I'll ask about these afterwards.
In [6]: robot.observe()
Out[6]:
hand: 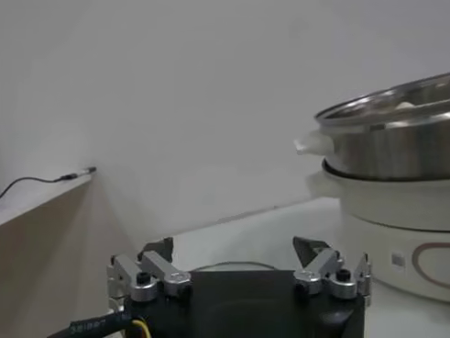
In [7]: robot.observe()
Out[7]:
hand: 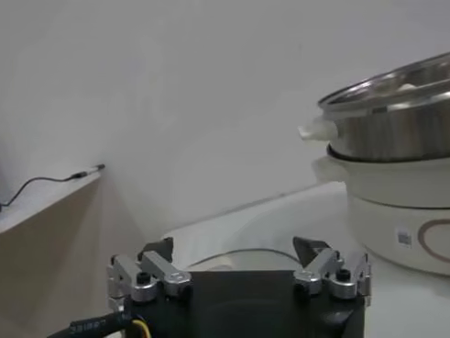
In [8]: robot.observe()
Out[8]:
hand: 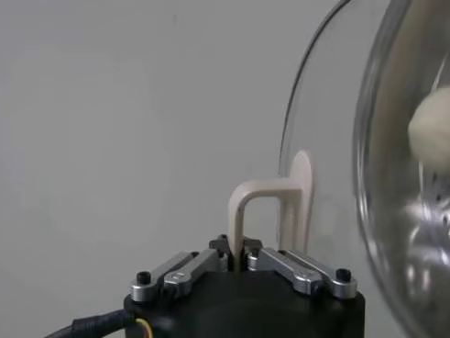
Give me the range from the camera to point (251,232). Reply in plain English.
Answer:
Point (251,232) sits about 53.2 cm away.
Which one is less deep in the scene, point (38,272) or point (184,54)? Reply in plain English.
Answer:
Point (184,54) sits closer.
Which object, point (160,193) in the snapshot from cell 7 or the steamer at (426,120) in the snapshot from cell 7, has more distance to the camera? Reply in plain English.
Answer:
Point (160,193) in the snapshot from cell 7 is further.
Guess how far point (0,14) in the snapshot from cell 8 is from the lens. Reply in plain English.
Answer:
The depth is 48.3 cm.
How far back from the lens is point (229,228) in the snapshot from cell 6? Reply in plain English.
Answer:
That's 70.0 cm.
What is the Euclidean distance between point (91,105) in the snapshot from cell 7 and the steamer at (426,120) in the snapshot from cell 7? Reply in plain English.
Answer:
Somewhere around 70.4 cm.
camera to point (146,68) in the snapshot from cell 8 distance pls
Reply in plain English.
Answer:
It's about 48.4 cm away.
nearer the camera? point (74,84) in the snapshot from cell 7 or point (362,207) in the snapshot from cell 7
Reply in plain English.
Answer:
Should be point (362,207) in the snapshot from cell 7.
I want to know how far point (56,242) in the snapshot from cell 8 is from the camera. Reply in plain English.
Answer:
I'd say 55.0 cm.
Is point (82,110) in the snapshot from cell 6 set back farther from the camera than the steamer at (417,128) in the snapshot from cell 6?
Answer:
Yes
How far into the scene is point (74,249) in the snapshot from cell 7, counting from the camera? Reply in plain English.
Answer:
It's roughly 84.5 cm from the lens.
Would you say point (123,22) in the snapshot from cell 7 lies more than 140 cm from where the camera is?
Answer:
No
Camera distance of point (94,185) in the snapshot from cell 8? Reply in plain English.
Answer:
Looks like 52.5 cm.
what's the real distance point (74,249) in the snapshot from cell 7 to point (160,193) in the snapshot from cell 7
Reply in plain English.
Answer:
Close to 31.5 cm.
